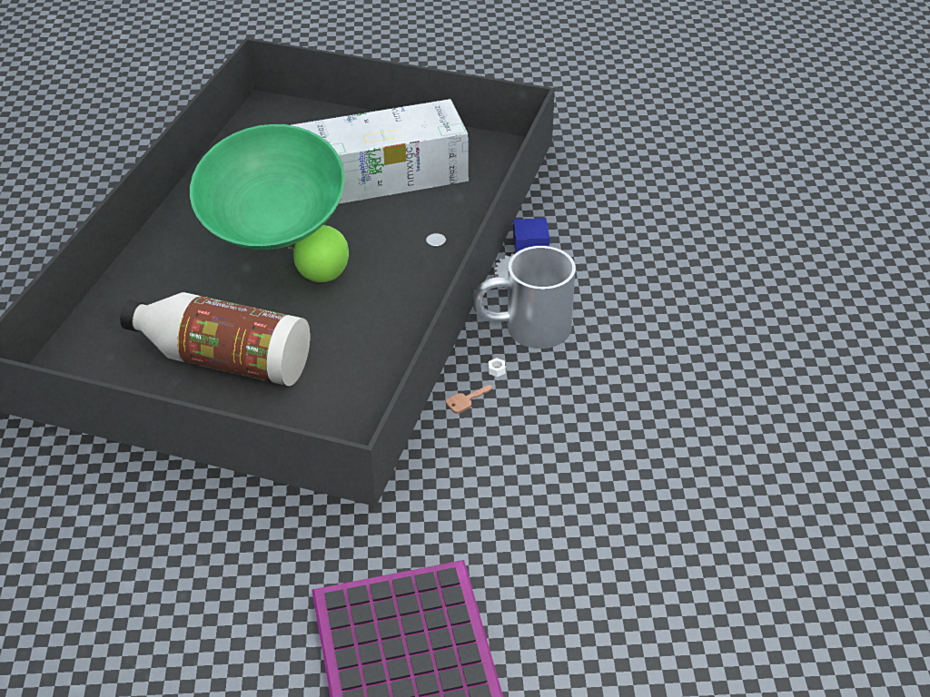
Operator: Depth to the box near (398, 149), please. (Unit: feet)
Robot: 4.7
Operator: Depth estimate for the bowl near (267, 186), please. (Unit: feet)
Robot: 4.5
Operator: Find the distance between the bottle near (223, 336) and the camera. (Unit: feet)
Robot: 3.9
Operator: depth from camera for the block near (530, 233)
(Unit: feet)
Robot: 4.5
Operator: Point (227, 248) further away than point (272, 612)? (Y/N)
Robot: Y.
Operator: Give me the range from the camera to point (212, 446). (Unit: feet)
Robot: 3.8
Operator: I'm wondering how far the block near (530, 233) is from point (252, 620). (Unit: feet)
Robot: 1.8
